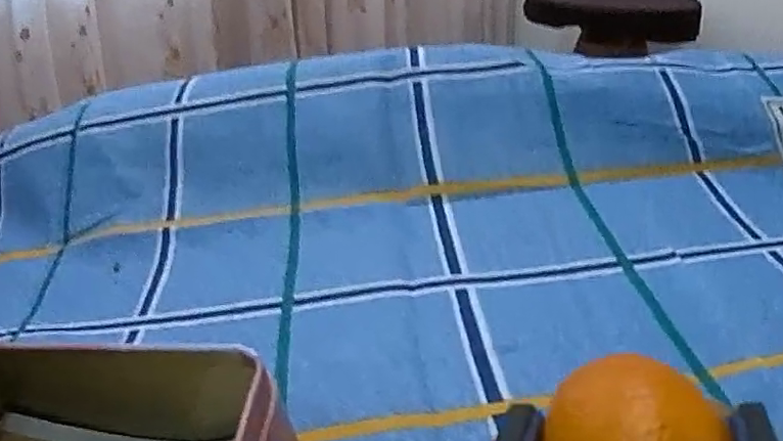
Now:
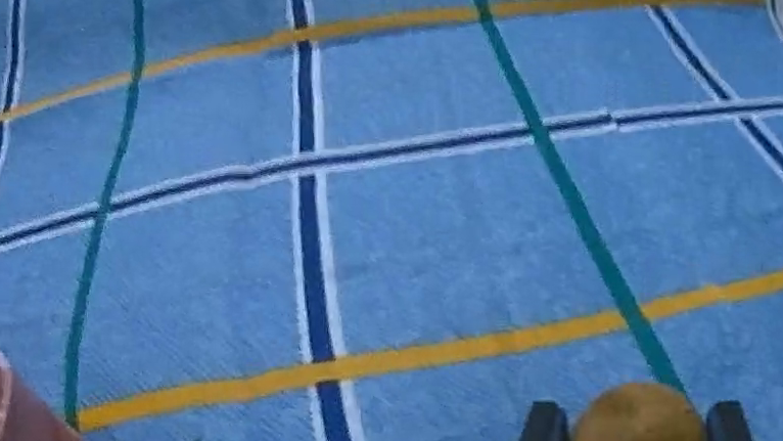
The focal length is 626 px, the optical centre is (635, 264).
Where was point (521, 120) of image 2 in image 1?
[612, 256]
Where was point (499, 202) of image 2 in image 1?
[605, 308]
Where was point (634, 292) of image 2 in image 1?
[702, 362]
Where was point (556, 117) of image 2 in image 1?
[637, 254]
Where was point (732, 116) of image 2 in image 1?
[762, 250]
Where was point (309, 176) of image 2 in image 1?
[462, 290]
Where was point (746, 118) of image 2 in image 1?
[773, 250]
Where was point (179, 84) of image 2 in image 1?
[335, 218]
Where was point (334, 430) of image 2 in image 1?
out of view
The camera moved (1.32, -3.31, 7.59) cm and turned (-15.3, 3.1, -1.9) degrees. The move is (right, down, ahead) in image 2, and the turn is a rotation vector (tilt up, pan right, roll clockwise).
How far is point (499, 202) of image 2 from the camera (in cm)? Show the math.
In image 1: (605, 308)
Lens distortion: small
With the camera's turn undone = (605, 308) rotated by (15.3, -3.1, 1.9) degrees = (571, 137)
Disparity in x = 571 - 499 = 72 px
Pixels from centre = 571 - 635 = -64 px
Depth = (focal length * move right - pixels from centre * move ahead) / disparity = (626 * 1.32 - (-64) * 7.59) / 72 = (826.32 - (-485.76)) / 72 = 1312.08 / 72 = 18.2 cm
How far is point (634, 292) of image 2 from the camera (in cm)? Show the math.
In image 1: (702, 362)
Lens distortion: small
With the camera's turn undone = (702, 362) rotated by (15.3, -3.1, 1.9) degrees = (667, 195)
Disparity in y = 195 - 292 = -97 px
Pixels from centre = 195 - 264 = -69 px
Depth = (focal length * move down - pixels from centre * move ahead) / disparity = (626 * (-3.31) - (-69) * 7.59) / (-97) = (-2072.06 - (-523.71)) / (-97) = -1548.35 / (-97) = 16.0 cm
